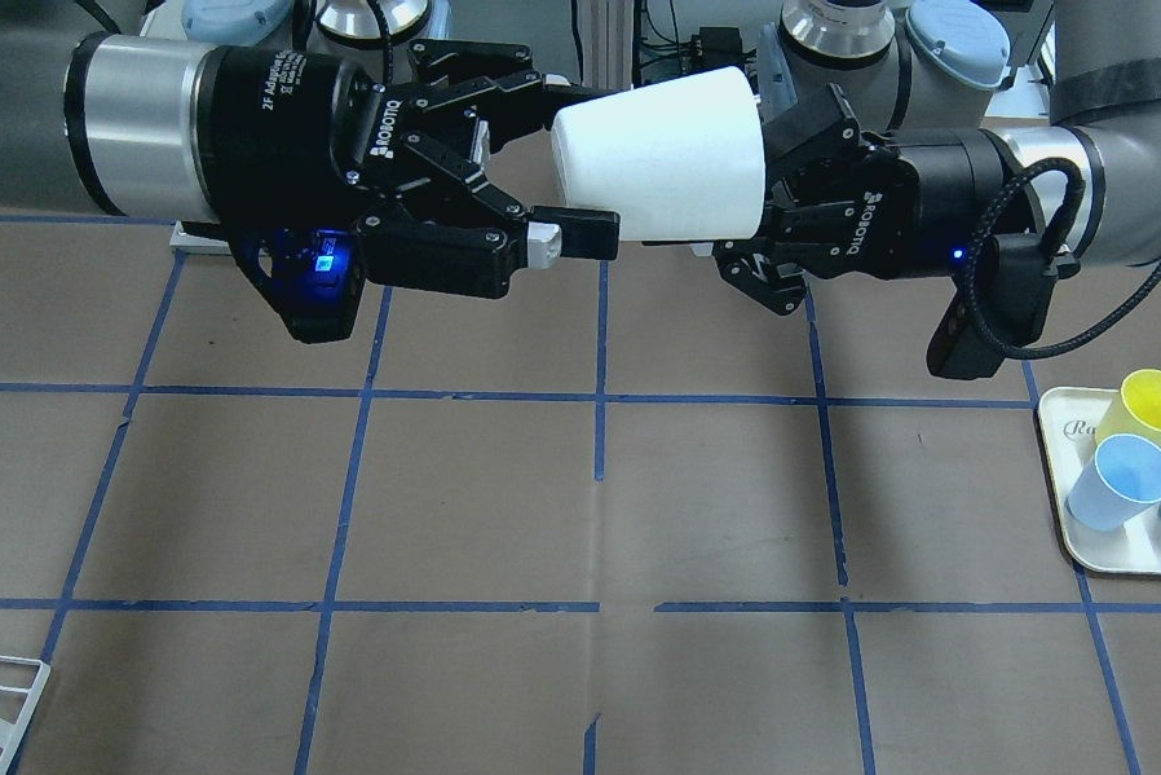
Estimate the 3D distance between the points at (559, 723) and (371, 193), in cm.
54.0
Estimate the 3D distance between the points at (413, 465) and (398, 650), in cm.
19.4
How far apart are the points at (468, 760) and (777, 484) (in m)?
0.401
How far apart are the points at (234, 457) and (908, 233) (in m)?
0.733
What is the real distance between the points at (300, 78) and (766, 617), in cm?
62.2
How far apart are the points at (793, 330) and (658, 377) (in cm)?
17.0
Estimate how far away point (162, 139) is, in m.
0.365
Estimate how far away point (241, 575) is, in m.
0.853
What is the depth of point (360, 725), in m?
0.791
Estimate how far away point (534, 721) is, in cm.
79.8
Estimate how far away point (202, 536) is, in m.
0.868
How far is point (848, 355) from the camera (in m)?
1.016
